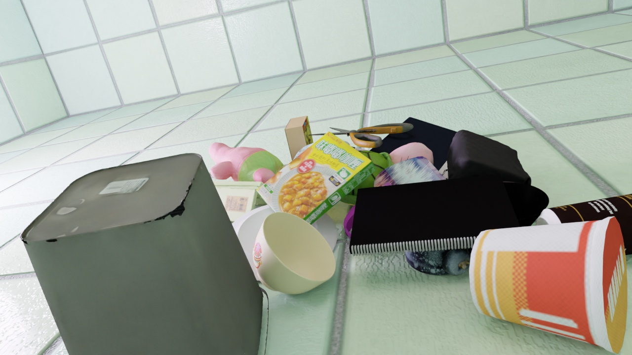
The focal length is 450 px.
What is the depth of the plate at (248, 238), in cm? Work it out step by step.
Opposite edges: (245, 255), (331, 219)
True size parallel to the image plane ≈ 15.0 cm
Size in pixels = √((331 - 245)² + (255 - 219)²) = 93 px
Distance = focal length · true size / size in pixels = 450 · 15.0 / 93 = 72.6 cm
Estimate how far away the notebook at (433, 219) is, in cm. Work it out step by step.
Opposite edges: (351, 230), (516, 216)
True size parallel to the image plane ≈ 22.5 cm
Size in pixels = √((516 - 351)² + (230 - 216)²) = 166 px
Distance = focal length · true size / size in pixels = 450 · 22.5 / 166 = 61.0 cm
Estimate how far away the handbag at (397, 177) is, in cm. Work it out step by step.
Opposite edges: (343, 224), (435, 167)
True size parallel to the image plane ≈ 16.9 cm
Size in pixels = √((435 - 343)² + (224 - 167)²) = 108 px
Distance = focal length · true size / size in pixels = 450 · 16.9 / 108 = 70.4 cm
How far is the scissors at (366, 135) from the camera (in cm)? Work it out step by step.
Opposite edges: (332, 133), (413, 126)
True size parallel to the image plane ≈ 16.9 cm
Size in pixels = √((413 - 332)² + (133 - 126)²) = 81 px
Distance = focal length · true size / size in pixels = 450 · 16.9 / 81 = 93.9 cm
